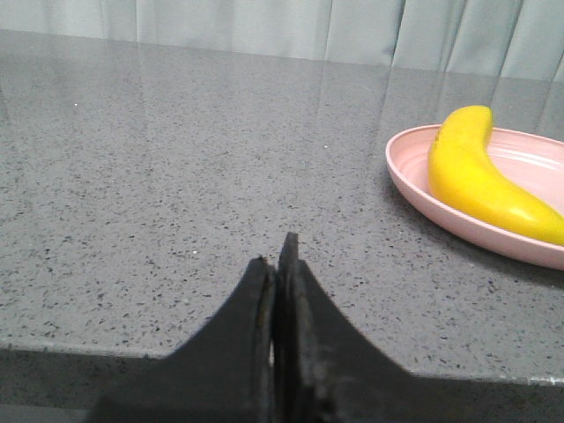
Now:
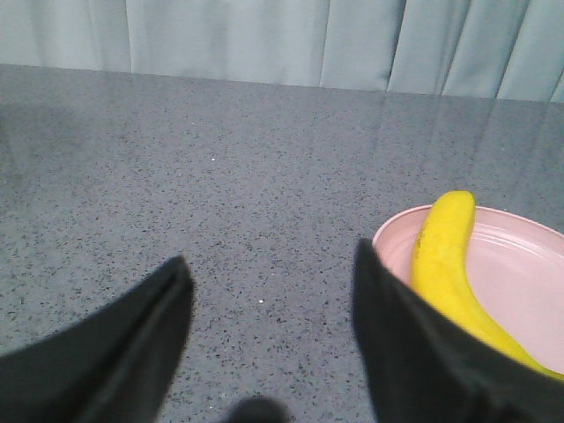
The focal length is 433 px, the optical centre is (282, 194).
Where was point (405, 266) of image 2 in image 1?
[421, 175]
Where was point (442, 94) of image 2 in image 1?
[446, 71]
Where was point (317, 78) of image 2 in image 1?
[322, 52]
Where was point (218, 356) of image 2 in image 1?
[226, 226]
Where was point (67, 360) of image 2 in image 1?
on the gripper
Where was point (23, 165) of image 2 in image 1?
[24, 92]
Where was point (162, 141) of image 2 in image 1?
[167, 85]
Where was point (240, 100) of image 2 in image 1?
[245, 65]
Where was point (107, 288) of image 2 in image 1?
[108, 175]
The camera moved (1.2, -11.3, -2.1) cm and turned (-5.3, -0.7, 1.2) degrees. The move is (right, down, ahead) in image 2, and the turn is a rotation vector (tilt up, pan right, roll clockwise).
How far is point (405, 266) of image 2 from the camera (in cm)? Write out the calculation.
Match in image 1: (421, 175)
Lens distortion: small
With the camera's turn undone = (421, 175) rotated by (5.3, 0.7, -1.2) degrees = (427, 131)
Disparity in y = 131 - 266 = -135 px
Pixels from centre = 131 - 194 = -63 px
Depth = (focal length * move down - pixels from centre * move ahead) / disparity = (433 * (-11.3) - (-63) * (-2.1)) / (-135) = (-4892.9 - 132.3) / (-135) = -5025.2 / (-135) = 37.2 cm
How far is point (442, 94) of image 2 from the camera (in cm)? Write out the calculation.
Match in image 1: (446, 71)
Lens distortion: small
With the camera's turn undone = (446, 71) rotated by (5.3, 0.7, -1.2) degrees = (454, 22)
Disparity in y = 22 - 94 = -72 px
Pixels from centre = 22 - 194 = -172 px
Depth = (focal length * move down - pixels from centre * move ahead) / disparity = (433 * (-11.3) - (-172) * (-2.1)) / (-72) = (-4892.9 - 361.2) / (-72) = -5254.1 / (-72) = 73.0 cm
